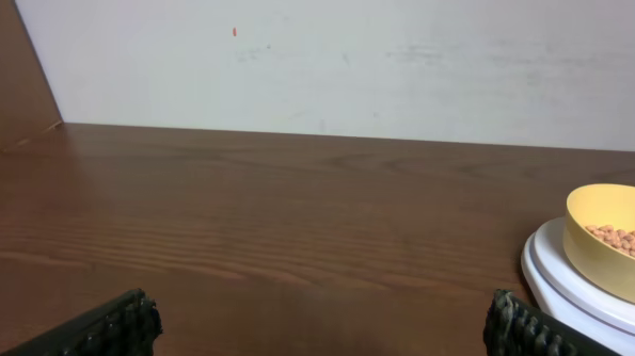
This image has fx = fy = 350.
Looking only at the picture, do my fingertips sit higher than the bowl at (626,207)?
No.
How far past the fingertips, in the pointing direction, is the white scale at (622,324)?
0.112 m.
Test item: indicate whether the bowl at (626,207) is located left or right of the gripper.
Right.
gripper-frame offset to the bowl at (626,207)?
Right 0.278 m; down 0.079 m; forward 0.207 m.
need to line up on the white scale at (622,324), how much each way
Right 0.218 m; down 0.124 m.
